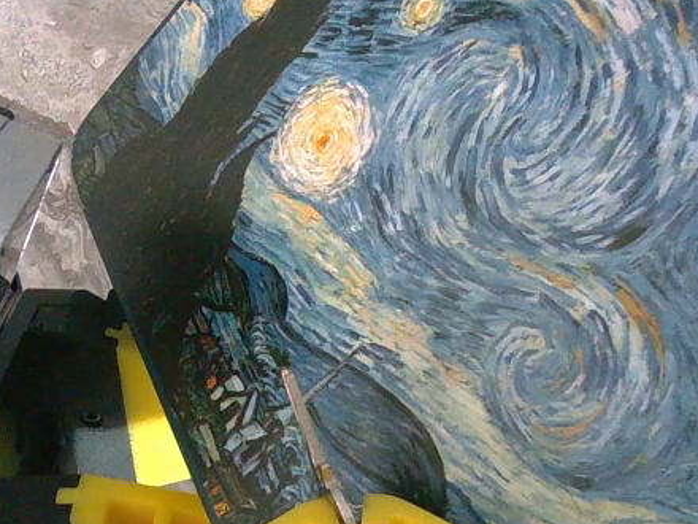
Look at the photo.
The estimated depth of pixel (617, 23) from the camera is 9.5 cm.
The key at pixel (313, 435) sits 10.6 cm from the camera.
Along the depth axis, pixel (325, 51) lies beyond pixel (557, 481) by 3.8 cm.
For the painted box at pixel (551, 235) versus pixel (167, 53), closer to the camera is the painted box at pixel (551, 235).
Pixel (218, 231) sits 12.7 cm from the camera.
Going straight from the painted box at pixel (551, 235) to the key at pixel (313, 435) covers 5.1 cm.
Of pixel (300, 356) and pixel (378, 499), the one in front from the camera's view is pixel (378, 499).
